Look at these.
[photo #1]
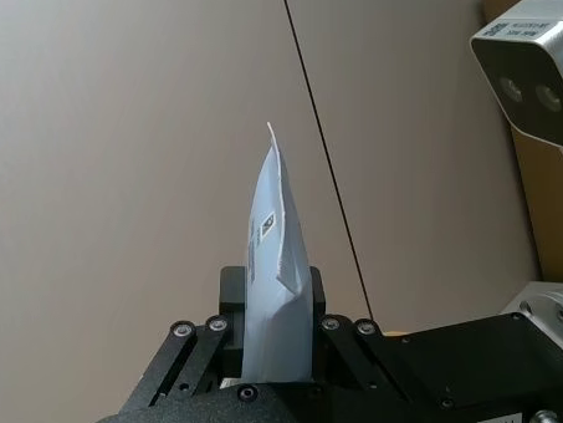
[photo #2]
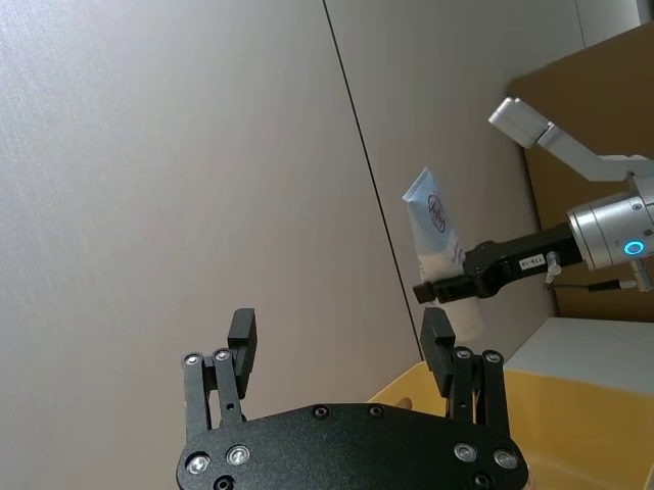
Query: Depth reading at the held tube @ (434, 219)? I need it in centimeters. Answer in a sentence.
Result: Along the camera's viewing axis, the held tube @ (434, 219) is 37.1 centimeters out.
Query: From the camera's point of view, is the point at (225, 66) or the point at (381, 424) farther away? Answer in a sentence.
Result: As for the point at (381, 424) and the point at (225, 66), the farther away is the point at (225, 66).
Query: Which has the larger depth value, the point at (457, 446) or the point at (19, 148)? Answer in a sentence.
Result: Comparing the point at (19, 148) and the point at (457, 446), the more distant object is the point at (19, 148).
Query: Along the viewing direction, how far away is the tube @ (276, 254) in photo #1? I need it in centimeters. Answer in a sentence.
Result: The tube @ (276, 254) in photo #1 appears at a camera distance of 14.8 centimeters.
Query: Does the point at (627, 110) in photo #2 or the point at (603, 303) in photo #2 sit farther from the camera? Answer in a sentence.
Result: Measured from the camera, the farther of the point at (627, 110) in photo #2 and the point at (603, 303) in photo #2 is the point at (603, 303) in photo #2.
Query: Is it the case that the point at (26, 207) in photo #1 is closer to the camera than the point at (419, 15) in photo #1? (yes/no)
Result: yes
